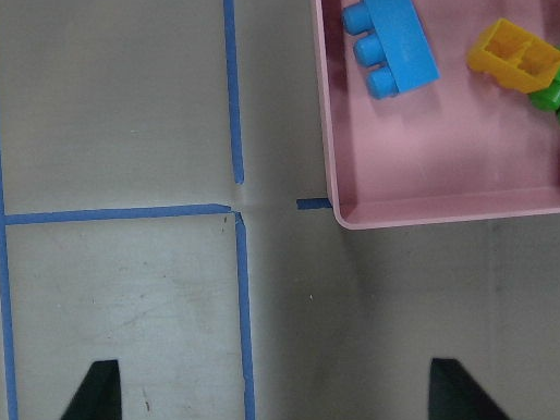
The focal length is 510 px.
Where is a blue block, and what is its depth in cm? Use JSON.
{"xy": [396, 46], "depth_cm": 44.7}
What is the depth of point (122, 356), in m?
0.505
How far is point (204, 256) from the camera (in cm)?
49.8
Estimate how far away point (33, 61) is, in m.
0.499
